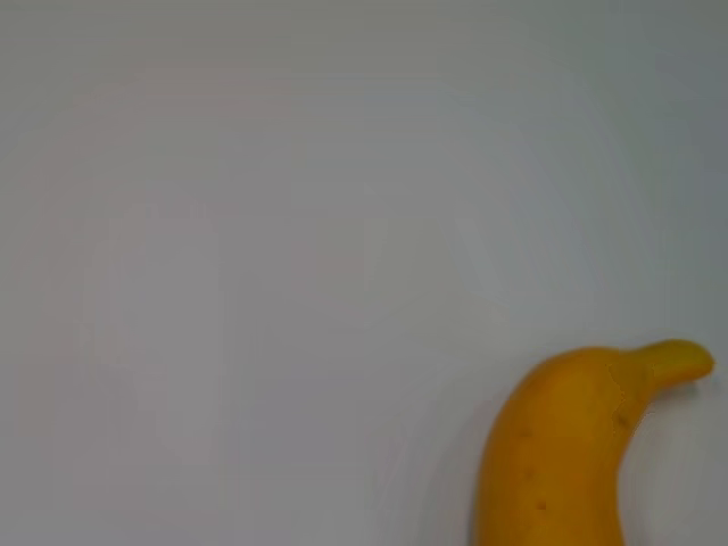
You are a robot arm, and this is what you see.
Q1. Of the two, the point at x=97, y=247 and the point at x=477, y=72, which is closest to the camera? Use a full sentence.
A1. Out of the point at x=97, y=247 and the point at x=477, y=72, closest to the camera is the point at x=97, y=247.

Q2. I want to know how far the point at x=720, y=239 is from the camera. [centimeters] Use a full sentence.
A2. Judging by eye, the point at x=720, y=239 is 30 cm from the camera.

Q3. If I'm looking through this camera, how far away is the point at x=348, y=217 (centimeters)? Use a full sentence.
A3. The camera's distance to the point at x=348, y=217 comes out to 31 cm.

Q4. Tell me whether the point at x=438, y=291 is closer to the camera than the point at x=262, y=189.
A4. Yep.

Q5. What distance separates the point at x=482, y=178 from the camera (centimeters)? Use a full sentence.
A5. From the lens, the point at x=482, y=178 is about 33 cm away.

